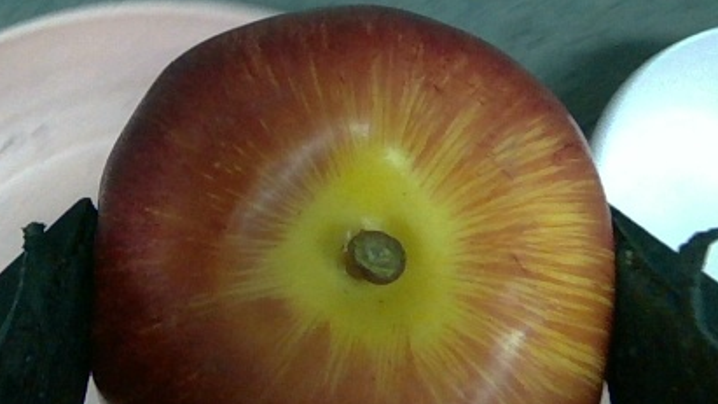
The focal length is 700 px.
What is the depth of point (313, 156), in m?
0.084
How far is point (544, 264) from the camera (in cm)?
8.1
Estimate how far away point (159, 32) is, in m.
0.192
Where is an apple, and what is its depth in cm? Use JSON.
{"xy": [353, 243], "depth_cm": 8.0}
